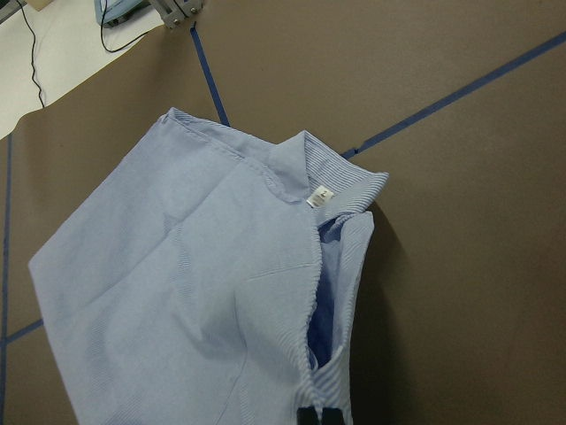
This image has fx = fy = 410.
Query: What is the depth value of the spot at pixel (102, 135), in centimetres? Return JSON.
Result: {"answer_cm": 62.9}
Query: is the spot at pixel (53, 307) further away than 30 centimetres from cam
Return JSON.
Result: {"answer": true}
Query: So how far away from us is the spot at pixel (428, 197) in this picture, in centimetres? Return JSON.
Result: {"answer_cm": 38.6}
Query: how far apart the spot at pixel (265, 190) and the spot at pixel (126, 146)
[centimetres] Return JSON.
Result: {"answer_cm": 28.5}
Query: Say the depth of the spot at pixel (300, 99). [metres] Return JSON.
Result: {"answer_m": 0.497}
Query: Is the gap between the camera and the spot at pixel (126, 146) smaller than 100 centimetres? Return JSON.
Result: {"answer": true}
